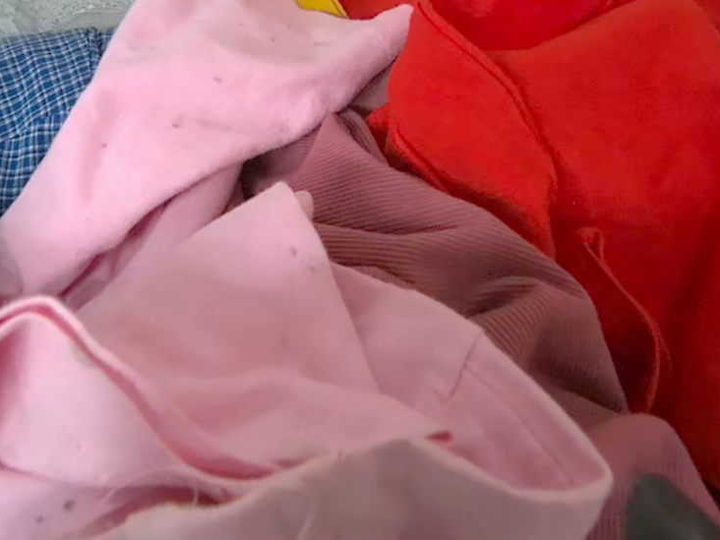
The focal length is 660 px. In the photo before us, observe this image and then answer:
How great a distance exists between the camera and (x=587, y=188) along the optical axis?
0.734 ft

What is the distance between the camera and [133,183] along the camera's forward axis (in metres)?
0.234

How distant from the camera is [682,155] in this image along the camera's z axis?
22.5 cm

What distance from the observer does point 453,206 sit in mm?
208

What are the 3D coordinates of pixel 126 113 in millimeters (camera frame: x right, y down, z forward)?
(-87, -55, 233)

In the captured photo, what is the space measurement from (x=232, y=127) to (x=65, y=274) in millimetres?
82

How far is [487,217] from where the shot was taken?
207 millimetres

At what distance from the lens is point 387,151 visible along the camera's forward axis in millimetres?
236

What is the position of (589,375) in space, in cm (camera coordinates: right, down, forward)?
(6.4, 2.6, 20.3)

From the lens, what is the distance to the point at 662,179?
226mm

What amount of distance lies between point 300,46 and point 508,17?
78 millimetres

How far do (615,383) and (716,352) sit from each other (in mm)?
31

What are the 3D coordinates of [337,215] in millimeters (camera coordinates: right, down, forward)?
(-8, -18, 219)

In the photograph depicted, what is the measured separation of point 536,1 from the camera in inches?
9.32

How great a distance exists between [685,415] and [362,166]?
11.8 centimetres

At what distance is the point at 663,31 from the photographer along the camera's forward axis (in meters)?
0.225
